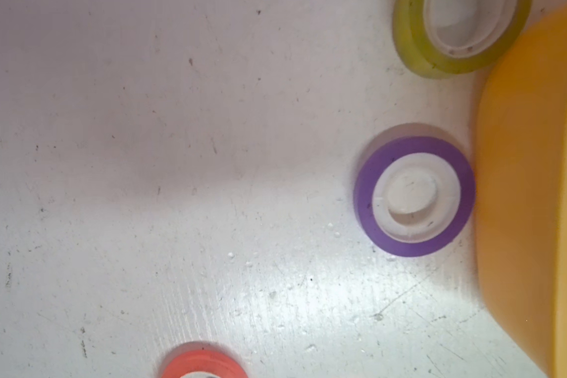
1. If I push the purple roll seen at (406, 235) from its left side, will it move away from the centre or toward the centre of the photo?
Away from the centre.
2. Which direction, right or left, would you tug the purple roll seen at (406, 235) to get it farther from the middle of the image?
Right.
